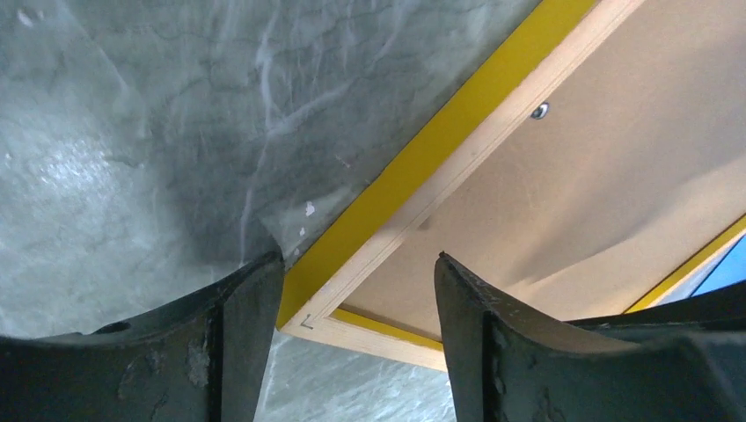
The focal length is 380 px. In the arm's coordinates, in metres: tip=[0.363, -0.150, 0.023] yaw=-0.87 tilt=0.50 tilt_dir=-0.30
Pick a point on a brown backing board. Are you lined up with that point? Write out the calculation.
Brown backing board: at (604, 192)
Going straight down, the gripper lands at: (356, 257)
Error right in the image ≈ 0.145 m
Error up in the image ≈ -0.008 m, ignoring height (the point only appears above the landing spot because of the viewpoint)
Image right, in the arm's axes = (cos(yaw), sin(yaw)) = (cos(-0.87), sin(-0.87)) = (0.645, -0.764)
Image up, in the arm's axes = (-sin(yaw), cos(yaw)) = (0.764, 0.645)
Move = error right * image right + error up * image up = 0.145 * (0.645, -0.764) + (-0.008) * (0.764, 0.645) = (0.087, -0.116) m
New position = tip + move = (0.363, -0.150) + (0.087, -0.116) = (0.450, -0.266) m
Distance to move = sqrt(0.087^2 + (-0.116)^2) = 0.145 m
Lined up (within 0.02 m)? 0.145 >= 0.02, so no
